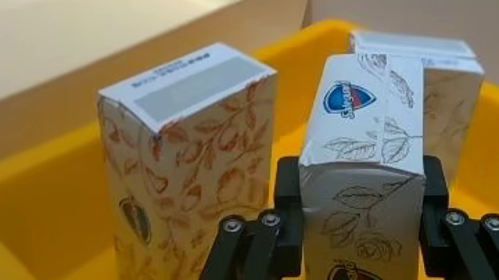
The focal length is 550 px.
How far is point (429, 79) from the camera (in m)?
0.248
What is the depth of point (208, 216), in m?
0.219
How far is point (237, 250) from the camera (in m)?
0.141
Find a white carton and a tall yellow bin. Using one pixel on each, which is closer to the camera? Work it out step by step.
White carton: at (362, 180), depth ≈ 15.0 cm
Tall yellow bin: at (24, 228), depth ≈ 20.8 cm
Compare the depths: 15.0 < 20.8
Closer to the camera: white carton
